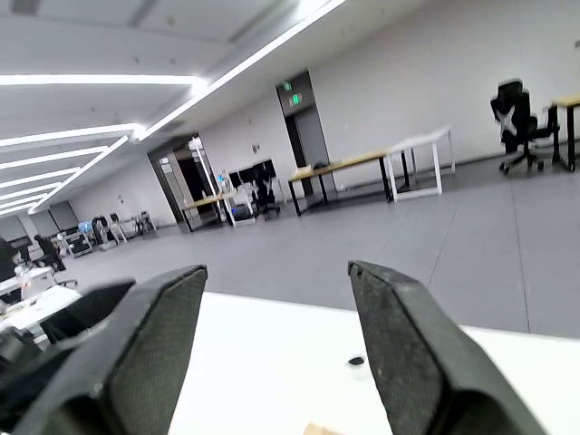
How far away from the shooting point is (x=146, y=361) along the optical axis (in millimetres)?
61

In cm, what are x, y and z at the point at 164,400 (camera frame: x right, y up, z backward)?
(-3.0, -4.0, -6.8)

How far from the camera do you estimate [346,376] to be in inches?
15.11

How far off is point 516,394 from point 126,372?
7.7 centimetres

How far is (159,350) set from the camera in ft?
0.217

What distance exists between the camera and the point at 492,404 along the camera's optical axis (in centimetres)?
5.0

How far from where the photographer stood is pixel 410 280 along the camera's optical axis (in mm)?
74

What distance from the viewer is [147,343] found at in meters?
0.062

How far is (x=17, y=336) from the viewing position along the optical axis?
0.199 meters

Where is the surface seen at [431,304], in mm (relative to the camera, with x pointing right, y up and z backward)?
(35, -16, -66)

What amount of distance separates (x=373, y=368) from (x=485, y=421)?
36 mm

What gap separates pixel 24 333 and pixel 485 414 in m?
0.298

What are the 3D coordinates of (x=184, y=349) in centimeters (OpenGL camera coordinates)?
(-3.0, -3.2, -8.1)

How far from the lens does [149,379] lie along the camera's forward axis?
62mm

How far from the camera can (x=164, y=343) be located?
0.068 m
